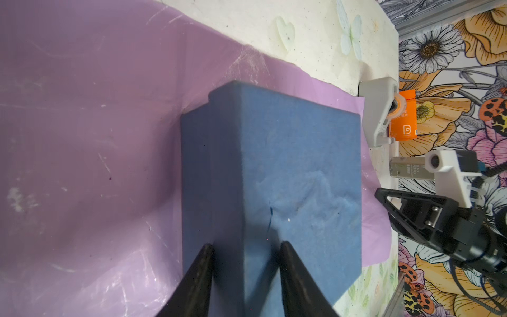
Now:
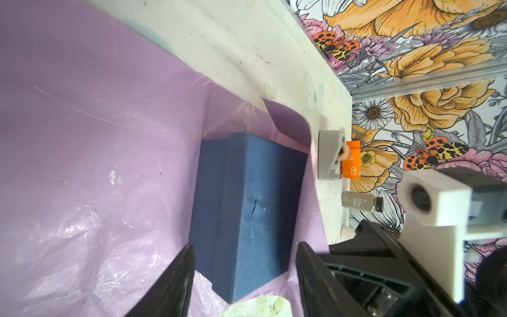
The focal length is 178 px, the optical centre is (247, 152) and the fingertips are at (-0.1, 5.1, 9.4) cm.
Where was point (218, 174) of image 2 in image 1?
[203, 168]
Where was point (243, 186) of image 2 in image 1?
[242, 188]
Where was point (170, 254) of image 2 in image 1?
[153, 293]
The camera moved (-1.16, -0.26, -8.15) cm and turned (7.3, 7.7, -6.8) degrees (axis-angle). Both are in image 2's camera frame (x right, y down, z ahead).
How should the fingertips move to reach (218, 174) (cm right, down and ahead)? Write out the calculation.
Same point in image 1: (203, 168)
Lens distortion: small
Corrected for the turn = (203, 168) rotated by (-7.3, -7.7, 6.8) degrees = (172, 185)
Shift in x = 172 − 218 = -46 px
Pixels from centre = 172 − 247 = -75 px
Depth = (focal length × move right − pixels from centre × move ahead) ÷ shift = (178 × (-1.16) − (-75) × (-8.15)) ÷ (-46) = (-206.48 − 611.25) ÷ (-46) = -817.73 ÷ (-46) = 17.8 cm
Right of the camera ≈ -2.9 cm
Down from the camera ≈ 2.0 cm
From the fingertips = (right, down, depth) − fingertips = (-2.9, 2.0, 17.8) − (-0.1, 5.1, 9.4) = (-2.8, -3.1, 8.4) cm
Would the fingertips close on that exact spot? no
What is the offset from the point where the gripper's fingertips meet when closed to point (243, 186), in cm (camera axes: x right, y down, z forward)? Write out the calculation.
Same point in image 1: (242, 188)
Lens distortion: small
Corrected for the turn = (242, 188) rotated by (-7.3, -7.7, 6.8) degrees = (211, 211)
Shift in x = 211 − 243 = -32 px
Pixels from centre = 211 − 247 = -36 px
Depth = (focal length × move right − pixels from centre × move ahead) ÷ shift = (178 × (-1.16) − (-36) × (-8.15)) ÷ (-32) = (-206.48 − 293.4) ÷ (-32) = -499.88 ÷ (-32) = 15.6 cm
Right of the camera ≈ -0.4 cm
Down from the camera ≈ 2.7 cm
From the fingertips = (right, down, depth) − fingertips = (-0.4, 2.7, 15.6) − (-0.1, 5.1, 9.4) = (-0.3, -2.4, 6.2) cm
Would the fingertips close on that exact spot? no
